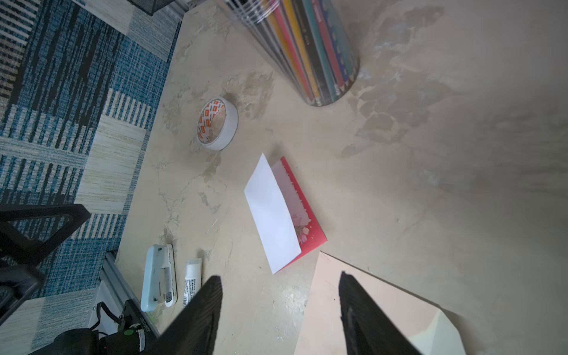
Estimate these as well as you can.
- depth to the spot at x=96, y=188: 0.55 m
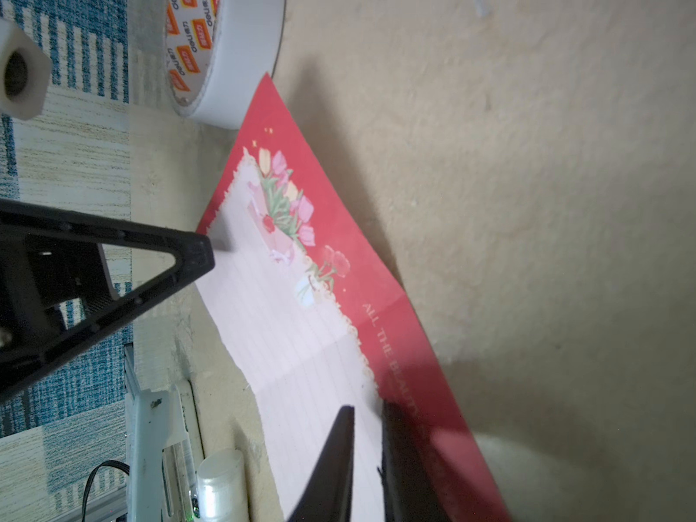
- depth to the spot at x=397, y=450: 0.07 m
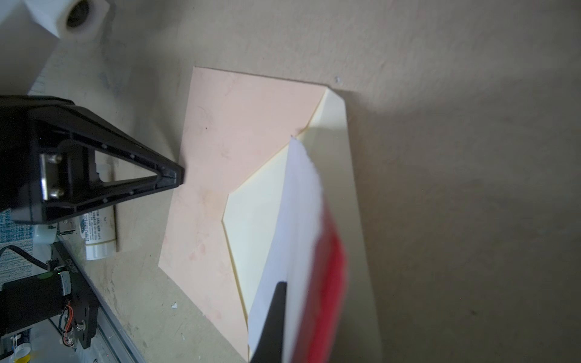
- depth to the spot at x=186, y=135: 0.16 m
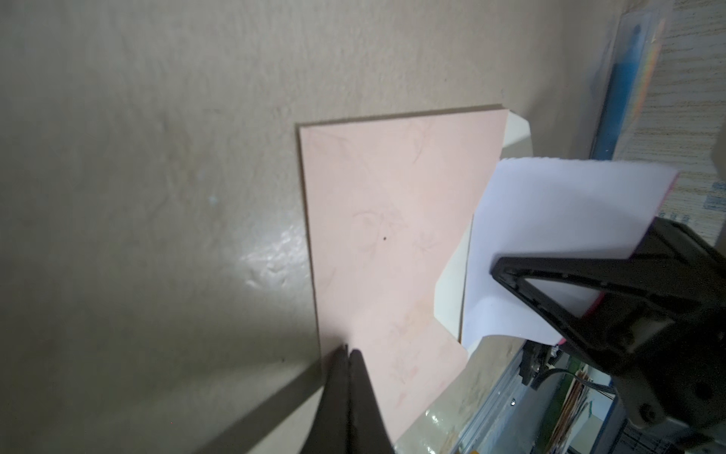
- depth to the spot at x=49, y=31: 0.04 m
